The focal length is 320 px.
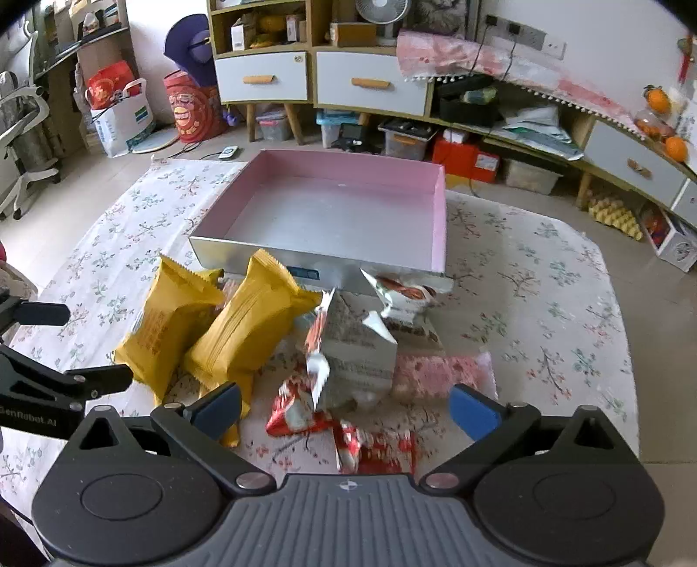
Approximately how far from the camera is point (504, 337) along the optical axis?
0.928ft

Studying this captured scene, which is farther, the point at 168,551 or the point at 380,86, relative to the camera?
the point at 380,86

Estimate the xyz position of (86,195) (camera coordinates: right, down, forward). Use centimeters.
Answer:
(-121.8, -52.3, 105.9)

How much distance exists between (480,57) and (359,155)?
73.2 cm

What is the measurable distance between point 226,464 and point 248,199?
391 millimetres

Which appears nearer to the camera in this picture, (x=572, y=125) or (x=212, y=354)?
(x=212, y=354)

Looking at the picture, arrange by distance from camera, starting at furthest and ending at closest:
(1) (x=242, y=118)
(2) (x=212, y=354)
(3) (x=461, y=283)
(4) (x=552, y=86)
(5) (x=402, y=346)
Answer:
1. (1) (x=242, y=118)
2. (4) (x=552, y=86)
3. (3) (x=461, y=283)
4. (5) (x=402, y=346)
5. (2) (x=212, y=354)

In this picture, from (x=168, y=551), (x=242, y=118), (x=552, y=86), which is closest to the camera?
(x=168, y=551)

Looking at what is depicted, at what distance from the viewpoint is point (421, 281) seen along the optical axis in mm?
266

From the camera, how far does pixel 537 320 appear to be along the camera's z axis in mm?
294

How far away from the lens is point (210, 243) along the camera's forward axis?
11.48 inches

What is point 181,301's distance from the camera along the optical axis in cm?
23.0

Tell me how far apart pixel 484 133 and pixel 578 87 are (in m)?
0.390

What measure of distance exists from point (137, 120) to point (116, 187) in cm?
43.4

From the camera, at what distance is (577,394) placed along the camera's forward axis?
245 millimetres

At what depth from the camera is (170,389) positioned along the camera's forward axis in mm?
249

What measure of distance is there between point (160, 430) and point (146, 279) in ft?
1.055

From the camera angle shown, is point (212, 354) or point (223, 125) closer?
point (212, 354)

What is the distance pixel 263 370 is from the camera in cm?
25.8

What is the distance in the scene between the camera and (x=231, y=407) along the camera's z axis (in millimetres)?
110

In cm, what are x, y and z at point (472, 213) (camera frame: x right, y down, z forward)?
(16.1, -12.5, 39.1)

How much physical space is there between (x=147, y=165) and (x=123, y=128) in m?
0.330

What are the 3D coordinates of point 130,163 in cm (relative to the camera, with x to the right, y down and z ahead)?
(-105.9, -70.1, 118.1)
